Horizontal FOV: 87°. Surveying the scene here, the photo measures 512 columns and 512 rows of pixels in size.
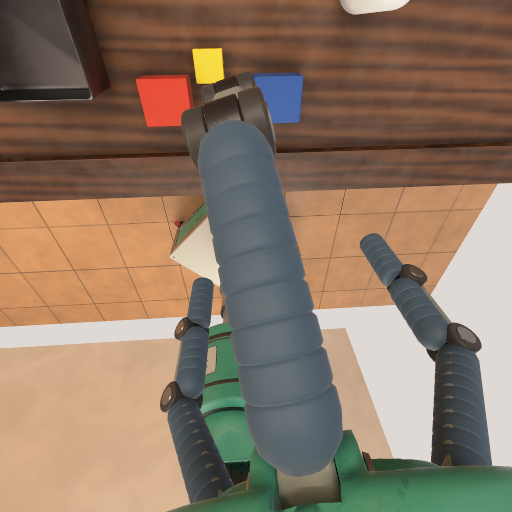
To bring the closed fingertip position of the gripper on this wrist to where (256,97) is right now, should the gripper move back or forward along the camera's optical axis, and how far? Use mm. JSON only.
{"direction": "back", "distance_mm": 121}

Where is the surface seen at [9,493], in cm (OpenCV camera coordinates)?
(-150.2, 144.7, 164.4)

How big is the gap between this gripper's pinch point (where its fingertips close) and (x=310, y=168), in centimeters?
46.3

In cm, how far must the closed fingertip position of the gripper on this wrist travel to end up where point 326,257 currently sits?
183.3

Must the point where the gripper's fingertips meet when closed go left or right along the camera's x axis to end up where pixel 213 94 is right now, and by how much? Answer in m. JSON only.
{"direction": "left", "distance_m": 0.024}

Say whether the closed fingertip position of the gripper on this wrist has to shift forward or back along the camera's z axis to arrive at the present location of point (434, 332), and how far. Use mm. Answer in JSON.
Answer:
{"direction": "back", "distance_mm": 49}

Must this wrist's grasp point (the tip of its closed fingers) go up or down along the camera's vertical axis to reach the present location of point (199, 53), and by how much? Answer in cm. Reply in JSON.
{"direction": "up", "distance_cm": 32.1}

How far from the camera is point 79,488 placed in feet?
5.440

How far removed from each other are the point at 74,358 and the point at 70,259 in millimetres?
1045

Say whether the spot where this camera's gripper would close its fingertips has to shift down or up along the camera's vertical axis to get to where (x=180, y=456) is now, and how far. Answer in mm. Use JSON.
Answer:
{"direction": "down", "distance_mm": 104}

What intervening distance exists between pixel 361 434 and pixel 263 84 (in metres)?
2.190

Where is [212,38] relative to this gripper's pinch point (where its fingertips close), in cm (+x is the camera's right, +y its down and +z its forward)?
(-8.4, -34.8, 28.4)

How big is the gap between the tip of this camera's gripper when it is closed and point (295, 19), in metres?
0.466

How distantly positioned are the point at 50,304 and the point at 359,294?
244.2cm

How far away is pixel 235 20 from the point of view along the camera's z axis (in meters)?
0.445

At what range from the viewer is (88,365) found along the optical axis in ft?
7.438

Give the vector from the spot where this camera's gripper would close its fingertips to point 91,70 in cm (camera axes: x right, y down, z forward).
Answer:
(-26.9, -27.1, 25.0)

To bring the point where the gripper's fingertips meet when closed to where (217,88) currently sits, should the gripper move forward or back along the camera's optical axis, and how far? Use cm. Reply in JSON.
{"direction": "back", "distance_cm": 8.7}

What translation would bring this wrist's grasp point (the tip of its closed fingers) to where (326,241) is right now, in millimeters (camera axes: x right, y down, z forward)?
(472, -78, 1670)

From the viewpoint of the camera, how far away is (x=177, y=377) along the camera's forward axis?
0.476 ft
